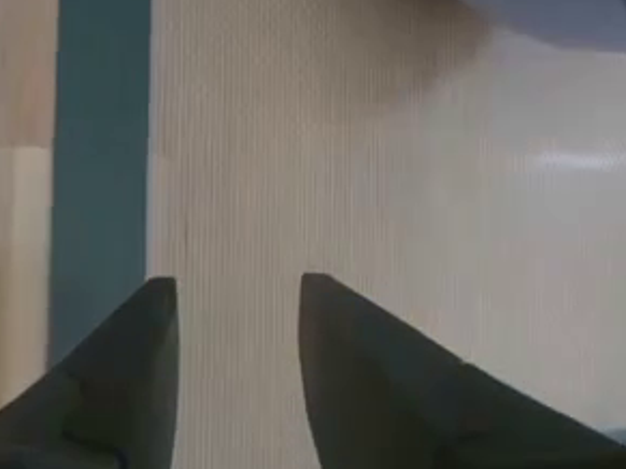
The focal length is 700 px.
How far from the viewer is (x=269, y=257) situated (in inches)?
7.85

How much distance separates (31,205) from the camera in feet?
0.527

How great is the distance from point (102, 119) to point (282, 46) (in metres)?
0.060

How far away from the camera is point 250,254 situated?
196 millimetres

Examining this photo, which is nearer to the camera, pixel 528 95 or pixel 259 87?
pixel 259 87

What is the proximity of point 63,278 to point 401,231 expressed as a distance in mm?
107

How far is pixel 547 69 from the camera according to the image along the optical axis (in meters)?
0.265

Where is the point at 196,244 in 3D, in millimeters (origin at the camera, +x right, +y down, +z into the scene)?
(-31, 3, 186)

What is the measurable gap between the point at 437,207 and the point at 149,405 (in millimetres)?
177

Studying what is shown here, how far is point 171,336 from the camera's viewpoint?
0.086 m

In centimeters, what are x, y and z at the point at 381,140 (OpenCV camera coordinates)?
(2.0, -2.9, 22.2)

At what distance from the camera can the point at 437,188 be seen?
23.5cm

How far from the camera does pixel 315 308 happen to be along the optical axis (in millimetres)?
99

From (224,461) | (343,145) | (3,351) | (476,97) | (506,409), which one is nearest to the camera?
(506,409)

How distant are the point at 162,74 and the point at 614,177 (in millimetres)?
185

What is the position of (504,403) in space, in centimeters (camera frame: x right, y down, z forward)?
(1.8, 1.6, 7.2)

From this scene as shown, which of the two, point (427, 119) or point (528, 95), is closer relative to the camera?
point (427, 119)

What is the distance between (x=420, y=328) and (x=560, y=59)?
11.4cm

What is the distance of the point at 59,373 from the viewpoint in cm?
7.1

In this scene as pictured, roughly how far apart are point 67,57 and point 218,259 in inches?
2.63

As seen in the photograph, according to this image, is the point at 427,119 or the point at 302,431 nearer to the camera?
the point at 302,431

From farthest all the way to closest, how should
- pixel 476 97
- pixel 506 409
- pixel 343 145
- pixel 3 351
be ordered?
pixel 476 97, pixel 343 145, pixel 3 351, pixel 506 409

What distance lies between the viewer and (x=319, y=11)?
0.208 m
